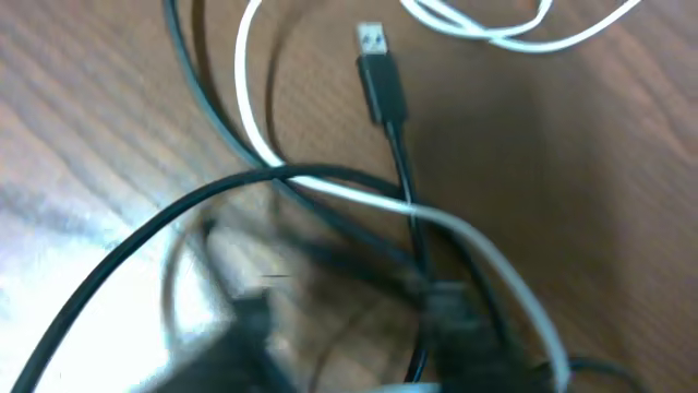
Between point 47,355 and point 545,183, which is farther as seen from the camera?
point 545,183

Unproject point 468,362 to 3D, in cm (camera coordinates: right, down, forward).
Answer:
(2.6, 3.6, 7.6)

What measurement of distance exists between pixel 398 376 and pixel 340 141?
3.84 inches

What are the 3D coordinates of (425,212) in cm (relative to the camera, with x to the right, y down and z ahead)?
(3.3, 0.7, 14.5)

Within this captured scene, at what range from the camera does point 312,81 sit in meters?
0.145

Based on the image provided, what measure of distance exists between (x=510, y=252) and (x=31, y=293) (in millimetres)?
185

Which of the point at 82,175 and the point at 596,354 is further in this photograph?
the point at 596,354

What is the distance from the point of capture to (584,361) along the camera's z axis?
0.509 feet

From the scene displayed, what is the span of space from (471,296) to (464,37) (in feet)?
0.374

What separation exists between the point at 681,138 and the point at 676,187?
0.025m

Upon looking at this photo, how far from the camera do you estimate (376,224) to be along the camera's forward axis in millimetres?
145

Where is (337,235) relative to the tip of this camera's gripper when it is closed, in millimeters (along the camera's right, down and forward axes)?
(-3, -19, 47)

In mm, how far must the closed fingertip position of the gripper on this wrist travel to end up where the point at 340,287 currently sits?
46

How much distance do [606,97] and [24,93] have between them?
246mm

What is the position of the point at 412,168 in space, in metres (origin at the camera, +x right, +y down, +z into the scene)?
(0.028, -0.011, 0.149)

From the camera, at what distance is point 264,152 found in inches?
5.42

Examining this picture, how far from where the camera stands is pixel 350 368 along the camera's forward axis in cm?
13.9

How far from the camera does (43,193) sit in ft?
0.414

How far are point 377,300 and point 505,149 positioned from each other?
0.286 ft

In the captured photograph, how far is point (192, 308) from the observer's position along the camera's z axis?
0.131 metres

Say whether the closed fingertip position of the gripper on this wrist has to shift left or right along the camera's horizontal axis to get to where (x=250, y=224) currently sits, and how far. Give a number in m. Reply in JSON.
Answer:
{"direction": "left", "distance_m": 0.037}

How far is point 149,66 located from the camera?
0.445 ft

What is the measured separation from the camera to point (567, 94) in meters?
0.165

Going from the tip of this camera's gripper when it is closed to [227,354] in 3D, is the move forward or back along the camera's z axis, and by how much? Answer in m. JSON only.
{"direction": "back", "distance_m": 0.035}

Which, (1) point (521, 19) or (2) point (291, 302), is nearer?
(2) point (291, 302)
